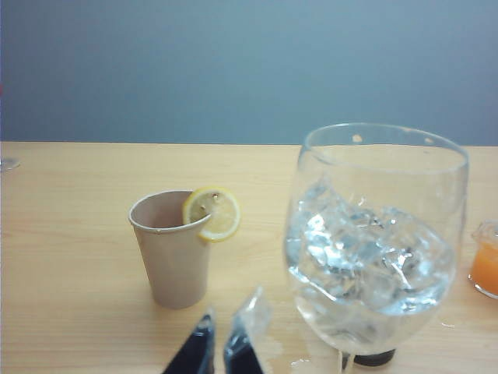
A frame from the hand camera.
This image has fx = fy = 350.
Q: If we only count the gripper's forward direction, how far is the lemon slice at (212, 214) from the fingertips in m? Use a full sentence.
A: The approach-axis offset between the TCP and the lemon slice at (212, 214) is 0.190 m.
Q: How far is the lemon slice at (212, 214) laterally from where the fingertips are in m? Use a full sentence.
A: Compared with the fingertips, the lemon slice at (212, 214) sits off to the side by 0.030 m left.
